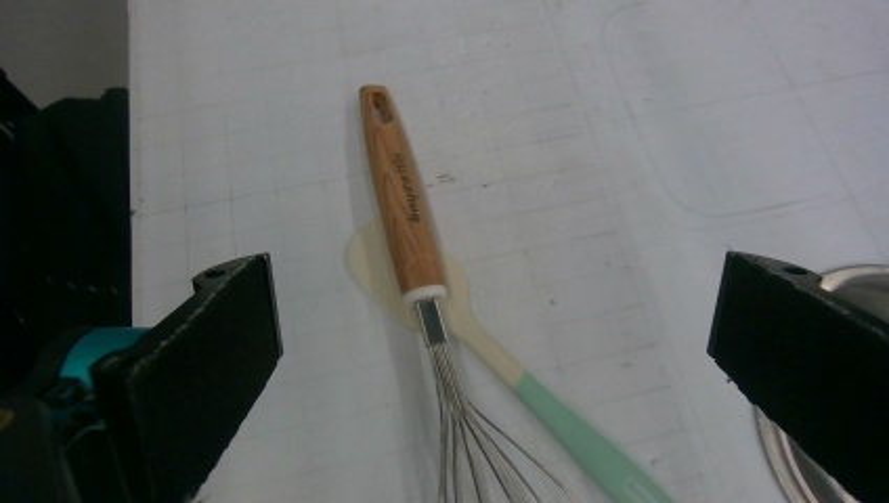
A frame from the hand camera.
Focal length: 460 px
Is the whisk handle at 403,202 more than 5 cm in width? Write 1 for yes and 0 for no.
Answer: 0
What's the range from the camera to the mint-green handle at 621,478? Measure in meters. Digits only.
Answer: 0.195
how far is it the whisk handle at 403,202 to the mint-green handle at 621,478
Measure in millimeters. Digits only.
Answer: 155
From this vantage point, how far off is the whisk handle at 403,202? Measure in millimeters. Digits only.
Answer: 213
